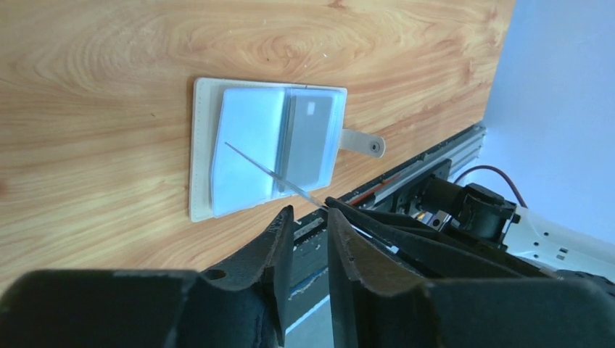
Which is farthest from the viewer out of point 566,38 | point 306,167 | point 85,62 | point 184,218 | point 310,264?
point 566,38

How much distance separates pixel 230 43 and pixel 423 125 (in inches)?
13.53

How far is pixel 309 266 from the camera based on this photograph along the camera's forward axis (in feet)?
1.239

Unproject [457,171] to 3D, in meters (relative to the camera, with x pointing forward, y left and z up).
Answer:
(0.676, -0.313, 0.012)

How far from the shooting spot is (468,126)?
627 millimetres

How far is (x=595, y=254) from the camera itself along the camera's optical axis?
388 mm

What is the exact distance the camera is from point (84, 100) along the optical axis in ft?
0.527

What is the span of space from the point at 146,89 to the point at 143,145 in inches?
1.32

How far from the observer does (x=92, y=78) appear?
0.524 feet

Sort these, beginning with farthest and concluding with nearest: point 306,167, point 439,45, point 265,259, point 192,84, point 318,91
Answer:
point 439,45
point 306,167
point 318,91
point 192,84
point 265,259

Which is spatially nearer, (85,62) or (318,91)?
(85,62)

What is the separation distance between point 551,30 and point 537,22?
1.18 inches

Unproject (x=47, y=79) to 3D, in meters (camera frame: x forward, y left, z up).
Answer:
(0.147, 0.126, 0.047)

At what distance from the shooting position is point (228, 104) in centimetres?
20.7

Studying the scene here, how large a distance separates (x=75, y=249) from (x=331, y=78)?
0.233m

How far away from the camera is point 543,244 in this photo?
1.365ft

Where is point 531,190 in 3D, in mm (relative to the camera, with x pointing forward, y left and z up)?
(709, -498, -30)

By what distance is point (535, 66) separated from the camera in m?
0.618

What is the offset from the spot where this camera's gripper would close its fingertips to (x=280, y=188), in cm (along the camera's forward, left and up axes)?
(12.9, 2.8, 0.7)

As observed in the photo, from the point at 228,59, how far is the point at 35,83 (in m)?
0.104

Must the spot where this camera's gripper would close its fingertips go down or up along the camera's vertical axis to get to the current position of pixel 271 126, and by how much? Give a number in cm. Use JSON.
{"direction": "up", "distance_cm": 5.7}

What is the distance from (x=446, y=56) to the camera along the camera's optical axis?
0.446 m

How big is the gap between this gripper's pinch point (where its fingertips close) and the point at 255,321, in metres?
0.096

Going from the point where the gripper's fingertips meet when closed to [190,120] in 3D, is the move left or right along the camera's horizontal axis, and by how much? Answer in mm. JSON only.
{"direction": "left", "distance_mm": 79}

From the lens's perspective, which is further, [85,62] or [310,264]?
[310,264]

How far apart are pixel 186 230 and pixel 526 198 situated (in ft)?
2.514

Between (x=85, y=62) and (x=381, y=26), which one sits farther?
(x=381, y=26)
